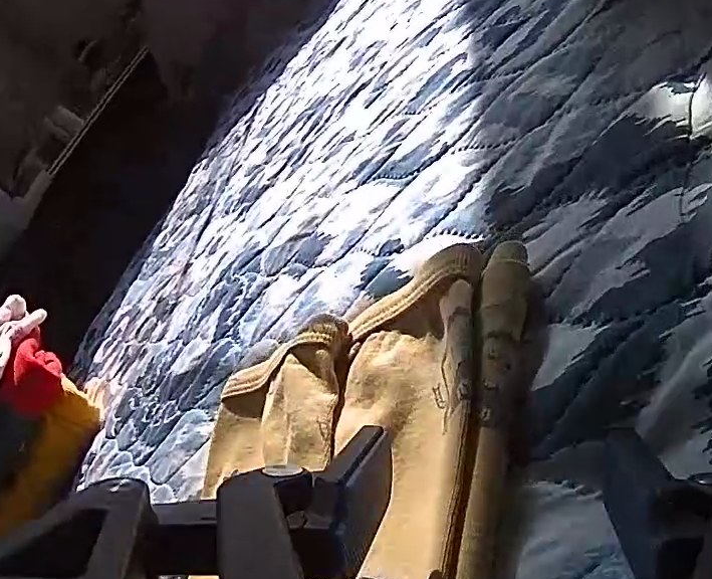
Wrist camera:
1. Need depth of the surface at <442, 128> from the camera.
Approximately 32.8 cm
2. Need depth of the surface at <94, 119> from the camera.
Approximately 159.3 cm
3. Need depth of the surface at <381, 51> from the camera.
Approximately 51.4 cm
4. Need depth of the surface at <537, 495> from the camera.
Approximately 16.0 cm
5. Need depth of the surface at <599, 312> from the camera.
Approximately 17.7 cm
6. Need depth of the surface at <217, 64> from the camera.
Approximately 129.9 cm
